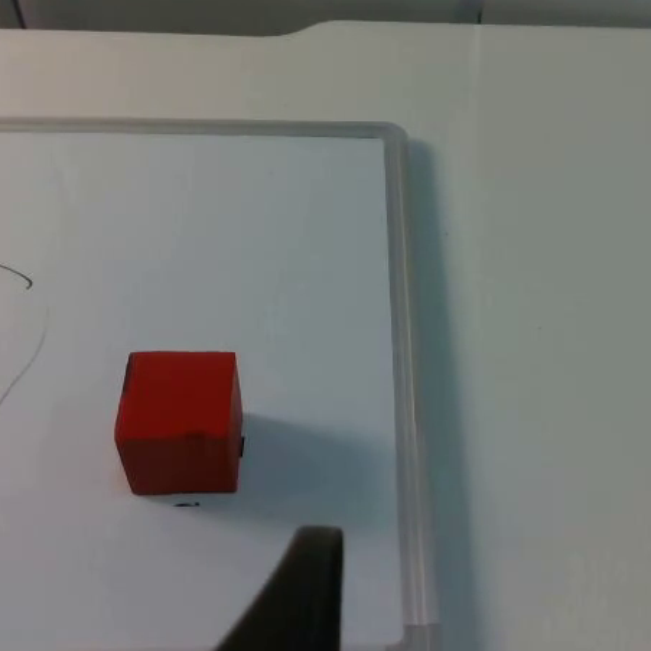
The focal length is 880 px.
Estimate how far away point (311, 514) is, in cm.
41.7
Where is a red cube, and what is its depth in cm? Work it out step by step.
Position in the image: (179, 416)
Edges: (178, 352), (178, 492)
Size in the image = 492 - 352 = 140 px
True size ≈ 6.6 cm
Depth = focal length * true size / size in the image = 880 * 6.6 / 140 = 41.5 cm
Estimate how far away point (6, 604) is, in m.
0.385
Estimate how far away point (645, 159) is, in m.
0.615
